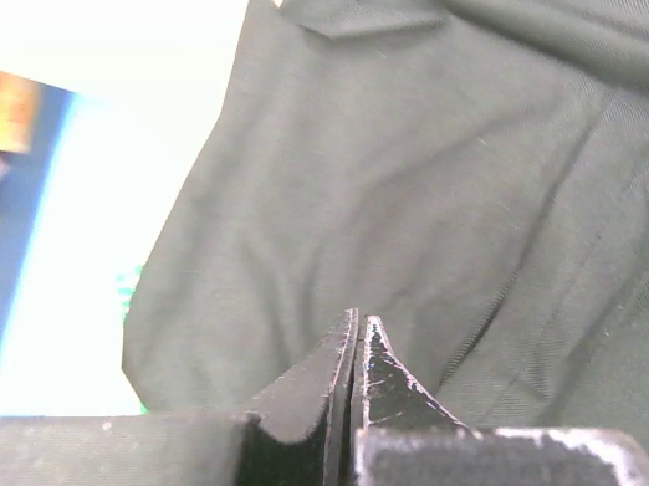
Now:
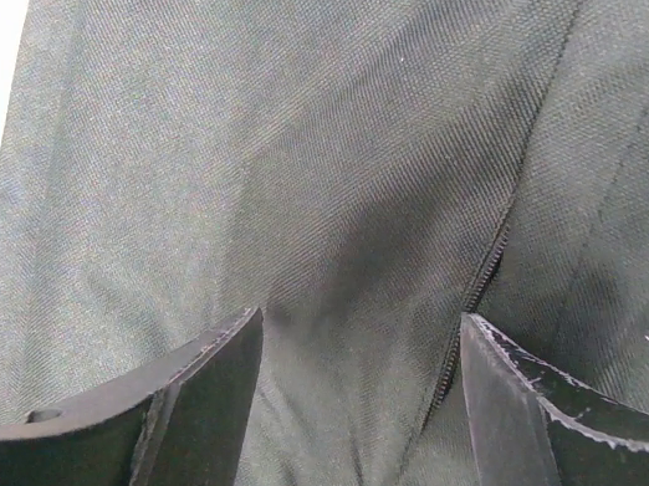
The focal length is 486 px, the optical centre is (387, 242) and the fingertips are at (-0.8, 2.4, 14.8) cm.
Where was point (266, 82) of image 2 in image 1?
[388, 139]
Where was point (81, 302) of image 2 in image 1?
[227, 257]
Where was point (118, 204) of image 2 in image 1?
[270, 196]
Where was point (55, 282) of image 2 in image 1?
[213, 240]
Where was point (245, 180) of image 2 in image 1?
[359, 198]
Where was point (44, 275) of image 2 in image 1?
[206, 234]
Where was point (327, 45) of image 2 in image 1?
[433, 124]
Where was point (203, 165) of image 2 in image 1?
[333, 183]
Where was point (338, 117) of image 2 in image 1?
[433, 168]
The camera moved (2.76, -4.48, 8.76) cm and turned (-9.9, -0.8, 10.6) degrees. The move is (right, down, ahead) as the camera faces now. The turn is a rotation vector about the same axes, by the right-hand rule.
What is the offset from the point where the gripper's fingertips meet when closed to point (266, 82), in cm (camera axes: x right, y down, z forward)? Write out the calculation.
In image 1: (388, 139)
Lens distortion: small
With the camera's turn undone = (388, 139) rotated by (9.9, 0.8, -10.6) degrees = (367, 49)
Shift in x = 367 − 266 = 101 px
Pixels from centre = 367 − 387 = -20 px
Depth = (focal length × move right − pixels from centre × move ahead) / shift = (486 × 2.76 − (-20) × 8.76) / 101 = (1341.36 − (-175.2)) / 101 = 1516.56 / 101 = 15.0 cm
Right of the camera = (x − centre x) × depth / focal length = (266 − 387) × 15.0 / 486 = -3.7 cm
Down from the camera = (y − centre y) × depth / focal length = (82 − 242) × 15.0 / 486 = -4.9 cm
From the fingertips = (right, down, depth) − fingertips = (-3.7, -4.9, 15.0) − (-0.8, 2.4, 14.8) = (-2.9, -7.3, 0.2) cm
Between the fingers? no
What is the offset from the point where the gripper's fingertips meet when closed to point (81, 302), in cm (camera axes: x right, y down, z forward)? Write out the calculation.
In image 1: (227, 257)
Lens distortion: small
With the camera's turn undone = (227, 257) rotated by (9.9, 0.8, -10.6) degrees = (232, 202)
Shift in x = 232 − 81 = 151 px
Pixels from centre = 232 − 387 = -155 px
Depth = (focal length × move right − pixels from centre × move ahead) / shift = (486 × 2.76 − (-155) × 8.76) / 151 = (1341.36 − (-1357.8)) / 151 = 2699.16 / 151 = 17.9 cm
Right of the camera = (x − centre x) × depth / focal length = (81 − 387) × 17.9 / 486 = -11.3 cm
Down from the camera = (y − centre y) × depth / focal length = (302 − 242) × 17.9 / 486 = 2.2 cm
From the fingertips = (right, down, depth) − fingertips = (-11.3, 2.2, 17.9) − (-0.8, 2.4, 14.8) = (-10.5, -0.2, 3.1) cm
Between the fingers? no
